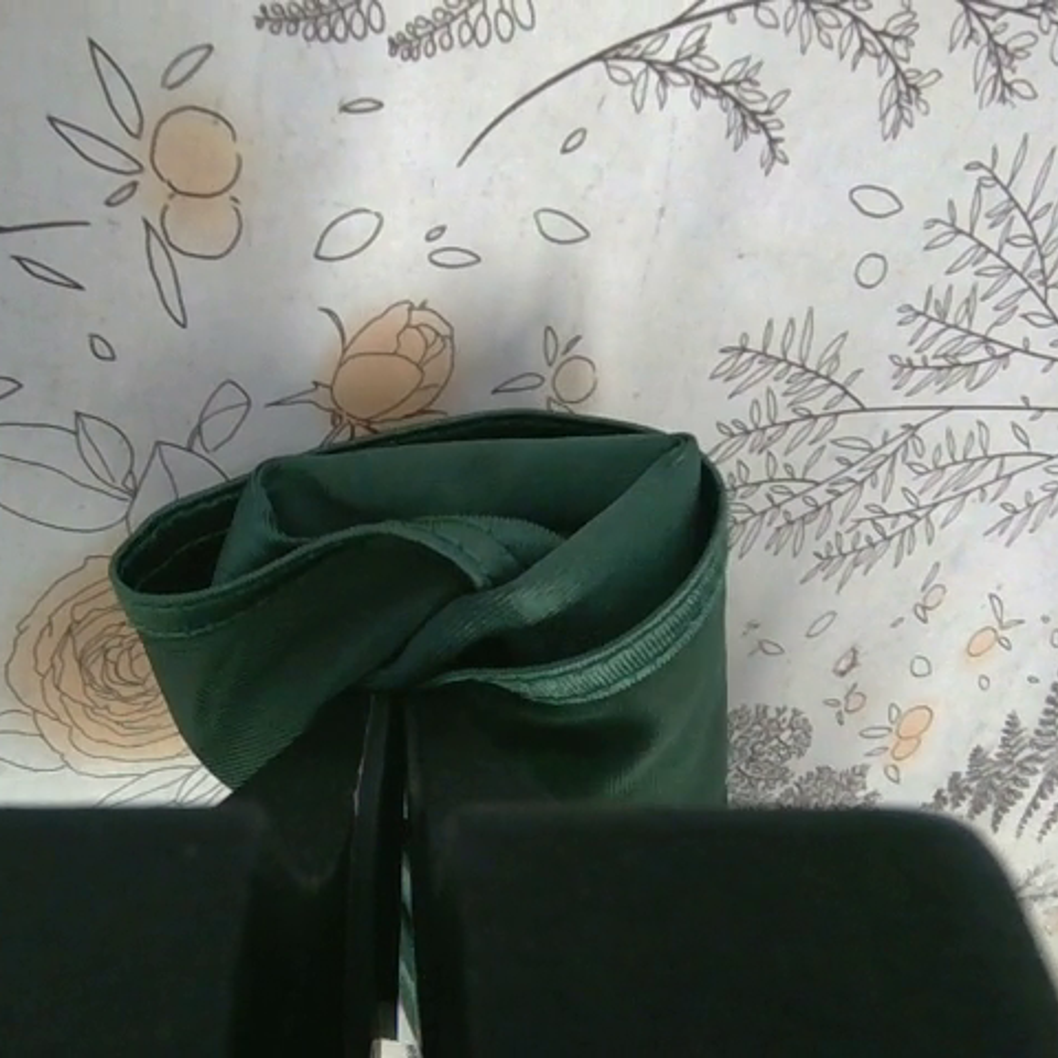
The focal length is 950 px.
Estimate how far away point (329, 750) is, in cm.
9.8
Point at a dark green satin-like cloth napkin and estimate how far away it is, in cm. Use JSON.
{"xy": [468, 563], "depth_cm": 11.2}
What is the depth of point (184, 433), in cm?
12.7
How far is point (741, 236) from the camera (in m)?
0.143
